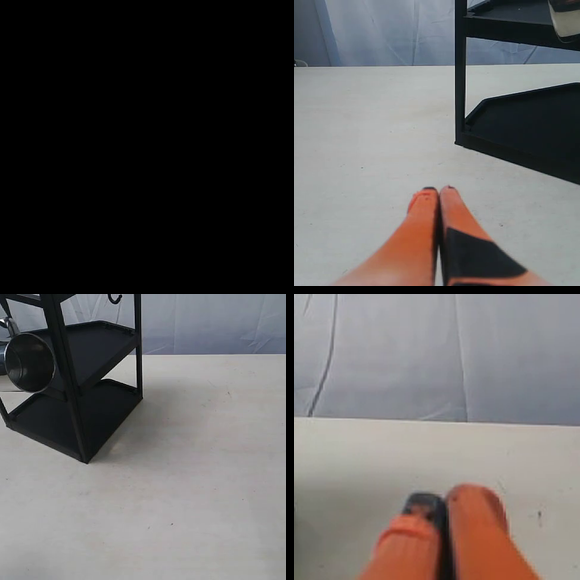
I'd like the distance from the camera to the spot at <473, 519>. Looks like 10.3 centimetres.
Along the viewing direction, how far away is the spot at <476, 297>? Approximately 68.9 centimetres.
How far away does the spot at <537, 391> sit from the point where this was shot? Estimated at 71.5 centimetres.
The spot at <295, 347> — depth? Depth: 77.9 centimetres.
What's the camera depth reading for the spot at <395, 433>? Roughly 71.3 centimetres from the viewpoint.
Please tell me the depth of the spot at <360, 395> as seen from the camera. The camera is 78.0 centimetres from the spot at <360, 395>.
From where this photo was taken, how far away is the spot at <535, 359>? The depth is 70.1 centimetres.
